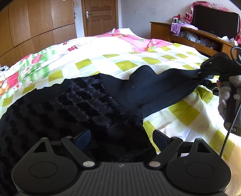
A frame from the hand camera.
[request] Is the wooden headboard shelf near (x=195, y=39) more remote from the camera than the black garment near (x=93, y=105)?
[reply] Yes
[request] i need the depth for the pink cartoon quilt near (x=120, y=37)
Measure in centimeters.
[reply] In camera coordinates, the pink cartoon quilt near (x=120, y=37) has a depth of 52.0 cm.
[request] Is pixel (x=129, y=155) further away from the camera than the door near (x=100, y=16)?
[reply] No
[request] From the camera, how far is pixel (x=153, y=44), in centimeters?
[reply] Measured from the camera, pixel (x=153, y=44) is 54.9 cm away.
